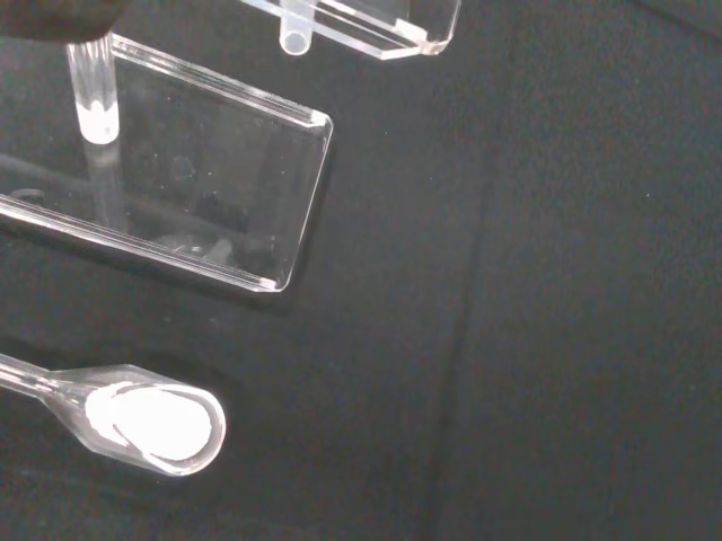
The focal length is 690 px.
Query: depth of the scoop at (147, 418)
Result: 27.4 centimetres
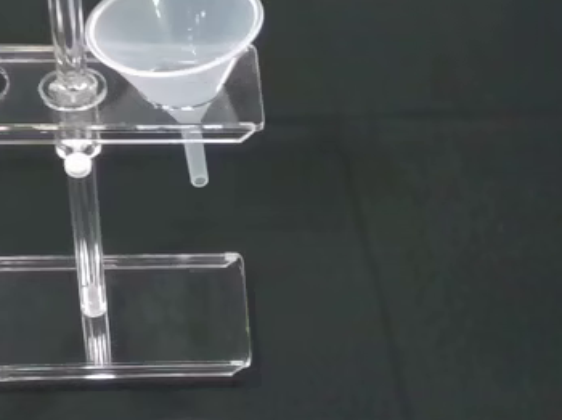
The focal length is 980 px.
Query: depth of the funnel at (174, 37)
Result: 51.7 centimetres
